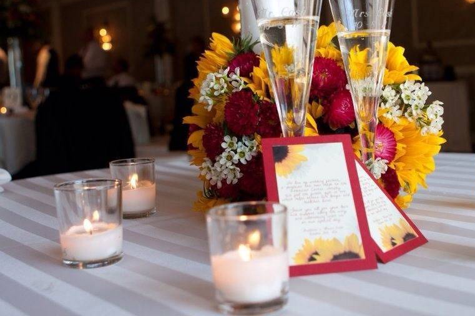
need distance the champagne flute located at (364, 47) to the wedding program card located at (319, 203)
Answer in a sentence.
Measured in 3D, the distance from the champagne flute located at (364, 47) to the wedding program card located at (319, 203) is 15.3 cm.
How far from the camera would you say pixel (394, 252) is? Tell me briefly.
The range from the camera to pixel (394, 252) is 82.5 cm.
Work out how far the wedding program card located at (319, 203) is from the camera's viewpoint. Answer in a sentence.
From where the picture was taken, the wedding program card located at (319, 203) is about 81.7 cm away.
How far into the scene is the floral centerpiece located at (328, 113), counting from the camera? Answer in a sentence.
Looking through the camera, the floral centerpiece located at (328, 113) is about 92.7 cm away.
Distance of the champagne flute located at (364, 47) from camera < 120 cm? Answer yes or no.
yes
I'd like the distance from the camera to pixel (244, 91). Tell me briefly.
Pixel (244, 91) sits 93.2 cm from the camera.
